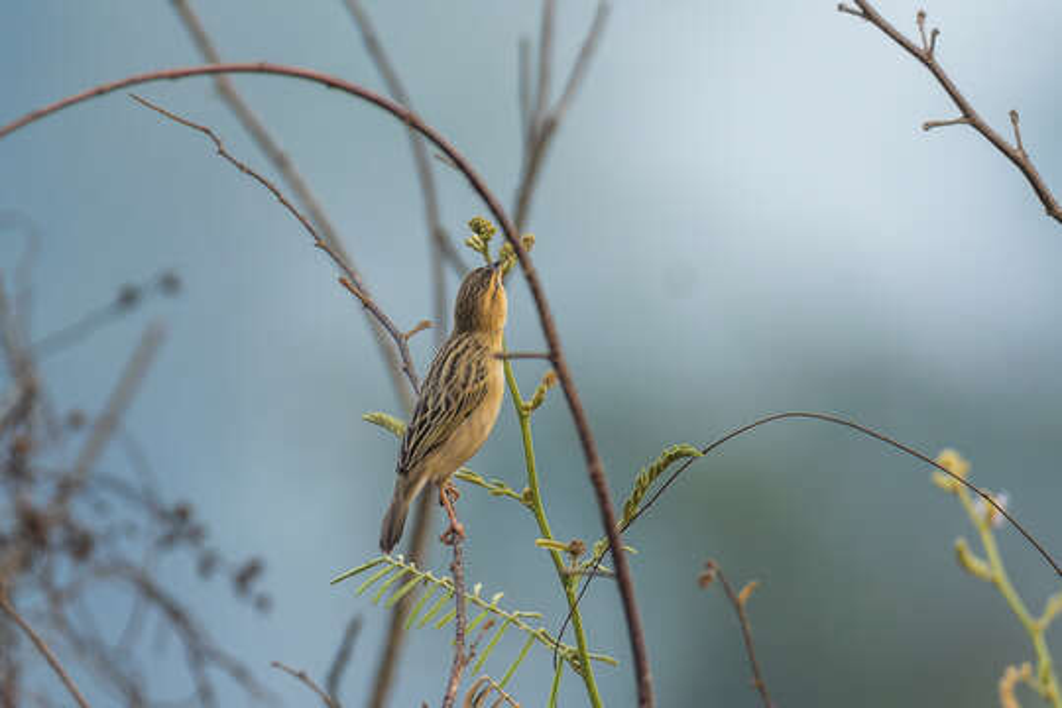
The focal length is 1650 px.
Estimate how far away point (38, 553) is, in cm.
66.0
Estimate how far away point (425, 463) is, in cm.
55.1
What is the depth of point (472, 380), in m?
0.554
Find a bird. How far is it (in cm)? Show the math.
Position in the image: (453, 400)
Edges: (390, 551), (500, 264)
Size in pixels = √((500 - 390)² + (551 - 264)²) = 307 px
Physical size ≈ 10.3 cm
Depth = focal length · physical size / size in pixels = 1650 · 10.3 / 307 = 55.4 cm
